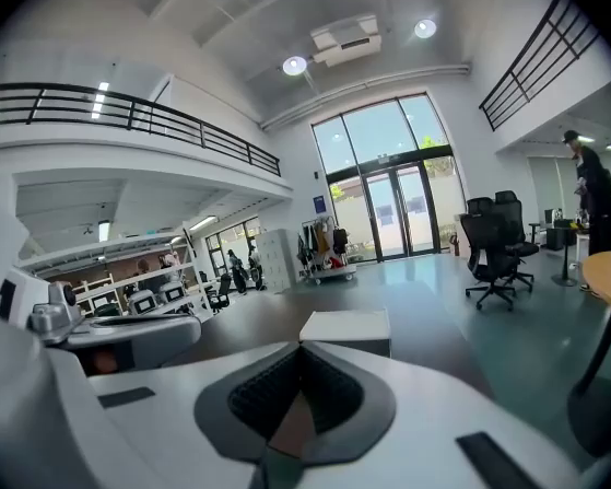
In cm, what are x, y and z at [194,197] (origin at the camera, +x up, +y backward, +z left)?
(112.7, -328.2, 255.6)

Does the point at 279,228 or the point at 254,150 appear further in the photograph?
the point at 279,228

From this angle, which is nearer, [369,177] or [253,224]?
[369,177]

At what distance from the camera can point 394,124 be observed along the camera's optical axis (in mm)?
3915

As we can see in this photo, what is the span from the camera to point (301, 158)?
4.751 meters

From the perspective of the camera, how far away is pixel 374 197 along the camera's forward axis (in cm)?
448.3

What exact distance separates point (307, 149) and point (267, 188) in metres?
2.035

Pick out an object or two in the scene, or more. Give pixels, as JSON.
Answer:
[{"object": "box", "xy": [347, 327]}]

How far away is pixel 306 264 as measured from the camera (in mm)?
4680

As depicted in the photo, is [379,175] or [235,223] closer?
[379,175]

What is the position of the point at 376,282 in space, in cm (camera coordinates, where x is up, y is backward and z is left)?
(-76.4, -313.9, -145.3)

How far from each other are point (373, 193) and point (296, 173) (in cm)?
233.8

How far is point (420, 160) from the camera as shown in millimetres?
3813

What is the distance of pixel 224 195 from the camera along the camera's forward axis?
339.0 centimetres

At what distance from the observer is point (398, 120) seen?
3853 mm

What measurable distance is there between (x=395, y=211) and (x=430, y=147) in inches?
84.40

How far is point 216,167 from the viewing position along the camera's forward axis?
2471mm

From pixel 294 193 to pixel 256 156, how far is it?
60.19 inches
